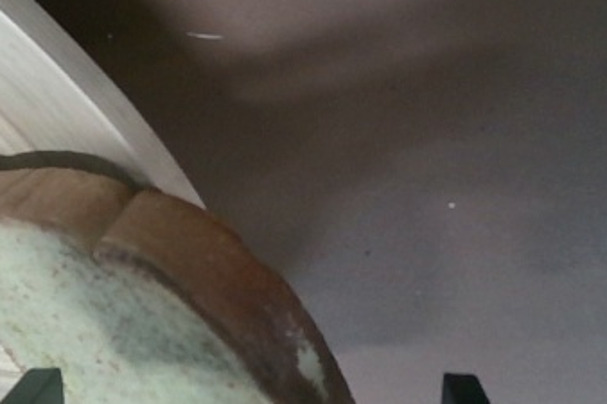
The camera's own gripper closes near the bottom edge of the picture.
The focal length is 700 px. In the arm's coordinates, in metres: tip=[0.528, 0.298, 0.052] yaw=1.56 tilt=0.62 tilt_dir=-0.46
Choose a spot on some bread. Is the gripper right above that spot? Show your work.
Bread: pixel (202, 376)
Going straight down, the gripper lands at: (258, 394)
Offset right in the picture ≈ -0.009 m
Offset up in the picture ≈ 0.015 m
Picture right, in the arm's axes = (cos(yaw), sin(yaw)) = (cos(1.56), sin(1.56)) = (0.011, 1.000)
Picture up, in the arm's axes = (-sin(yaw), cos(yaw)) = (-1.000, 0.011)
Move = offset right × picture right + offset up × picture up = -0.009 × (0.011, 1.000) + 0.015 × (-1.000, 0.011) = (-0.015, -0.009) m
Target = tip + move = (0.528, 0.298) + (-0.015, -0.009) = (0.513, 0.289) m
Distance to move = √((-0.015)² + (-0.009)²) = 0.017 m
Lined up (within 0.02 m)? 0.017 < 0.02, so yes
